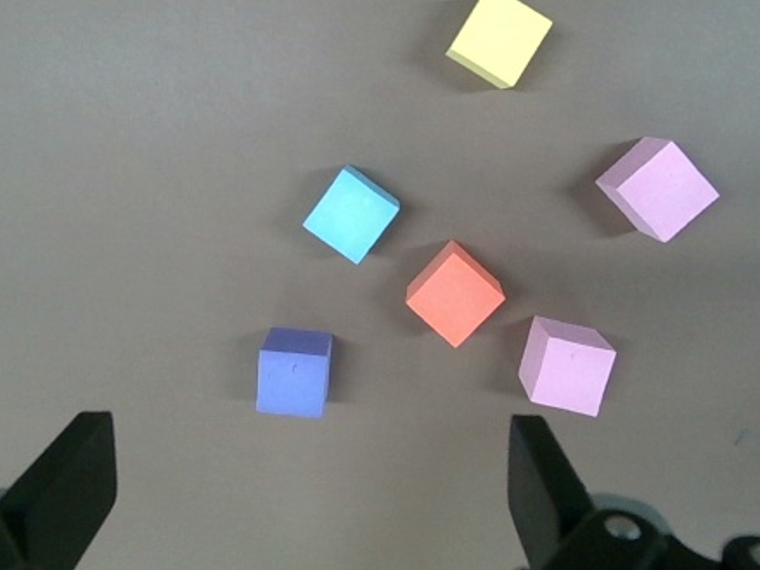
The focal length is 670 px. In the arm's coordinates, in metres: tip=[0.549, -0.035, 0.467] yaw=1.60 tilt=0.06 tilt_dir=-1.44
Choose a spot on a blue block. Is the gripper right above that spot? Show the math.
Blue block: pixel (354, 210)
Where the gripper would land: (370, 226)
Offset right in the picture: about -0.014 m
Offset up in the picture: about 0.014 m
Picture right, in the arm's axes = (cos(yaw), sin(yaw)) = (cos(1.60), sin(1.60)) = (-0.029, 1.000)
Picture up, in the arm's axes = (-sin(yaw), cos(yaw)) = (-1.000, -0.029)
Move = offset right * picture right + offset up * picture up = -0.014 * (-0.029, 1.000) + 0.014 * (-1.000, -0.029) = (-0.014, -0.014) m
Target = tip + move = (0.549, -0.035) + (-0.014, -0.014) = (0.535, -0.049) m
Distance to move = sqrt((-0.014)^2 + (-0.014)^2) = 0.01980 m
Lined up (within 0.02 m)? 0.01980 < 0.02, so yes
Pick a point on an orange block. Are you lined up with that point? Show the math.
Orange block: pixel (454, 295)
Where the gripper would land: (370, 226)
Offset right in the picture: about 0.071 m
Offset up in the picture: about -0.060 m
Picture right, in the arm's axes = (cos(yaw), sin(yaw)) = (cos(1.60), sin(1.60)) = (-0.029, 1.000)
Picture up, in the arm's axes = (-sin(yaw), cos(yaw)) = (-1.000, -0.029)
Move = offset right * picture right + offset up * picture up = 0.071 * (-0.029, 1.000) + (-0.060) * (-1.000, -0.029) = (0.058, 0.073) m
Target = tip + move = (0.549, -0.035) + (0.058, 0.073) = (0.607, 0.038) m
Distance to move = sqrt(0.058^2 + 0.073^2) = 0.093 m
Lined up (within 0.02 m)? 0.093 >= 0.02, so no
